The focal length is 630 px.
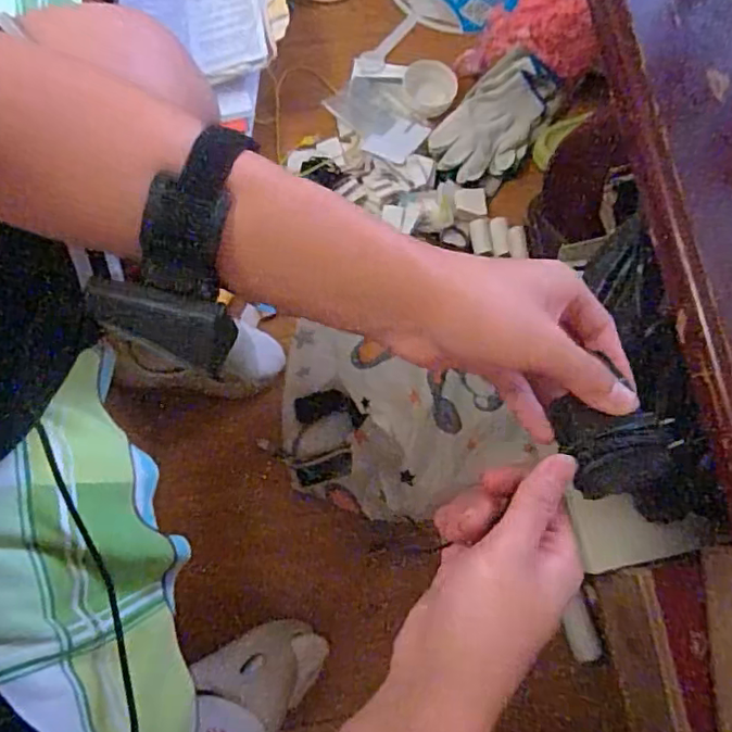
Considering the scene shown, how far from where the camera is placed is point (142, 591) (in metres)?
0.56

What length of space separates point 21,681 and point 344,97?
94.3 centimetres

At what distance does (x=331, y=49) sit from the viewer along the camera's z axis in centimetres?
108.0

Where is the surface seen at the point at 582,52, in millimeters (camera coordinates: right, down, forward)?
(321, -464, 930)

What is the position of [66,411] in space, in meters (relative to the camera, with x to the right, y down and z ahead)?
(-0.249, 0.038, 0.526)

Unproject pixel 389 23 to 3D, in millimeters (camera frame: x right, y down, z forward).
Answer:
(41, -596, 1093)

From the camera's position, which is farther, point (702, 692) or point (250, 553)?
point (250, 553)

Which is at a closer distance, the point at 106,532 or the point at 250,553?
the point at 106,532

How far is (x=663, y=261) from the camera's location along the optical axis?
1.611ft

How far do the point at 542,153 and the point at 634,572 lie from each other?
64.4cm

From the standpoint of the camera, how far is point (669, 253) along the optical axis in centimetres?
48.4

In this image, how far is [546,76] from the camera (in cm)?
98.0

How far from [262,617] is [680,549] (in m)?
0.52

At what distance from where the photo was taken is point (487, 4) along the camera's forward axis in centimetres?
105.9

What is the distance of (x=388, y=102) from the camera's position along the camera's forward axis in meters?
1.05

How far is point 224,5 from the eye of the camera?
3.143ft

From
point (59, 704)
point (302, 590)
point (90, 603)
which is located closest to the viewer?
point (59, 704)

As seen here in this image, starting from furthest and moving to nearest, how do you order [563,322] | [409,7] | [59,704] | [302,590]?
[409,7] > [302,590] > [59,704] > [563,322]

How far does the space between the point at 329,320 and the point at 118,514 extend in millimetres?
327

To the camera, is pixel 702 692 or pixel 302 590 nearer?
pixel 702 692

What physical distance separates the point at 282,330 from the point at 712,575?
2.081 feet

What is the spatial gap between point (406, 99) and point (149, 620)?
862mm

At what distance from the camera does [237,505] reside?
88.4 centimetres
